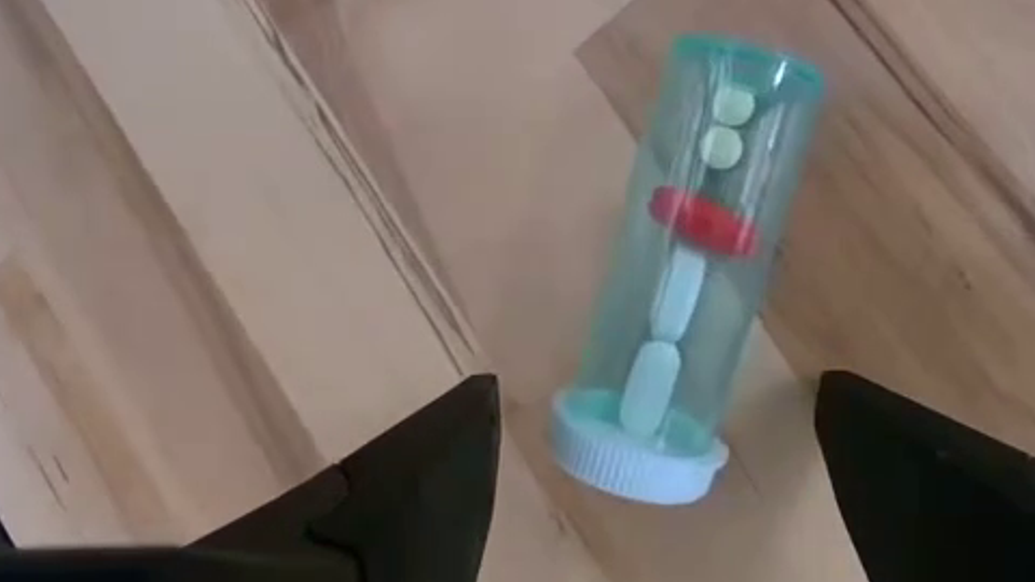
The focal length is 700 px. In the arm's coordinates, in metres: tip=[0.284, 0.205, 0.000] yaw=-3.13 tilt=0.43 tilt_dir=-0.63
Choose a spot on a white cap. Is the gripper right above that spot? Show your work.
White cap: at (641, 458)
Spot straight below the gripper: (672, 397)
Error right in the picture ≈ 0.000 m
Error up in the picture ≈ -0.005 m
Picture right, in the arm's axes = (cos(yaw), sin(yaw)) = (cos(-3.13), sin(-3.13)) = (-1.000, -0.012)
Picture up, in the arm's axes = (-sin(yaw), cos(yaw)) = (0.012, -1.000)
Move = error right · picture right + error up · picture up = 0.000 · (-1.000, -0.012) + (-0.005) · (0.012, -1.000) = (0.000, 0.005) m
New position = tip + move = (0.284, 0.205) + (0.000, 0.005) = (0.284, 0.210) m
Distance to move = √(0.000² + 0.005²) = 0.005 m
Lined up (within 0.02 m)? 0.005 < 0.02, so yes
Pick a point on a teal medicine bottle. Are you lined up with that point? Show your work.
Teal medicine bottle: at (693, 281)
Spot straight below the gripper: (672, 397)
Error right in the picture ≈ 0.004 m
Error up in the picture ≈ 0.019 m
Picture right, in the arm's axes = (cos(yaw), sin(yaw)) = (cos(-3.13), sin(-3.13)) = (-1.000, -0.012)
Picture up, in the arm's axes = (-sin(yaw), cos(yaw)) = (0.012, -1.000)
Move = error right · picture right + error up · picture up = 0.004 · (-1.000, -0.012) + 0.019 · (0.012, -1.000) = (-0.004, -0.019) m
New position = tip + move = (0.284, 0.205) + (-0.004, -0.019) = (0.280, 0.186) m
Distance to move = √((-0.004)² + (-0.019)²) = 0.019 m
Lined up (within 0.02 m)? 0.019 < 0.02, so yes
